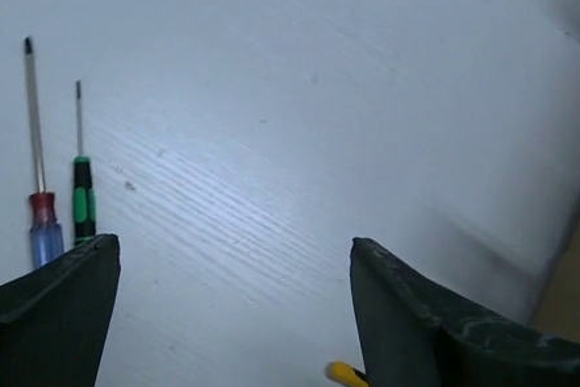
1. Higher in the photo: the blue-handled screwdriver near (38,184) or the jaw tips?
the blue-handled screwdriver near (38,184)
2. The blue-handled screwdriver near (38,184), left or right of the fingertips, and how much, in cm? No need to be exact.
12 centimeters to the left
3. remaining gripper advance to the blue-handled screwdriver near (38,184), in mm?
114 millimeters
